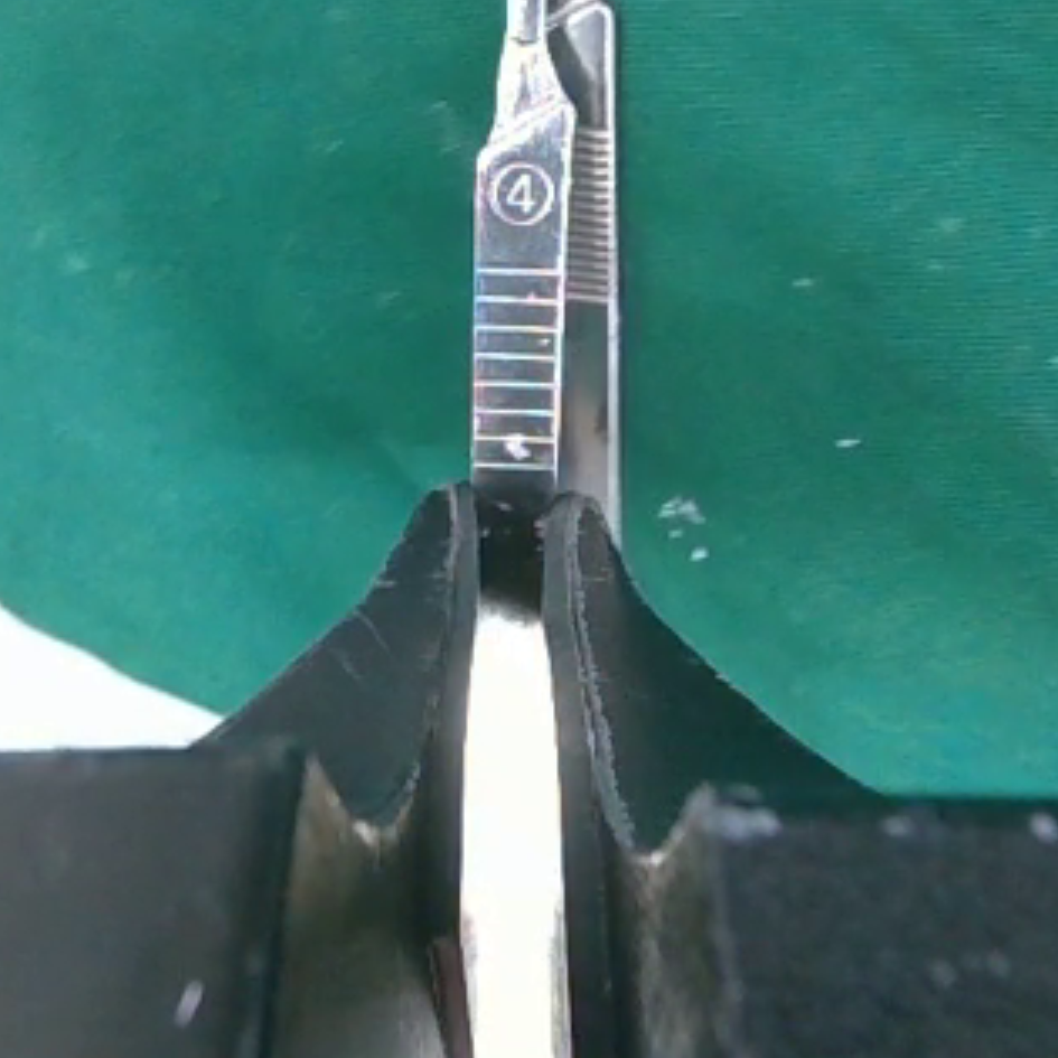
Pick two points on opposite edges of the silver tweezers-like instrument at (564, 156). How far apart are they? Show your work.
Actual size ≈ 1.3 cm
Edges: (481, 156), (612, 156)
Size in the image = 612 − 481 = 131 px
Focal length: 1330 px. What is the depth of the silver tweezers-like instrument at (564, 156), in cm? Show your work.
Distance from the camera = focal length × actual size / size in the image = 1330 × 1.3 / 131 = 13.2 cm
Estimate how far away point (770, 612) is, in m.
0.163
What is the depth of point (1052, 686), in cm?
16.0
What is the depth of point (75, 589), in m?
0.188
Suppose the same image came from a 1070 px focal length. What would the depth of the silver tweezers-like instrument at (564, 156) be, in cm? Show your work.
Distance from the camera = focal length × actual size / size in the image = 1070 × 1.3 / 131 = 10.6 cm
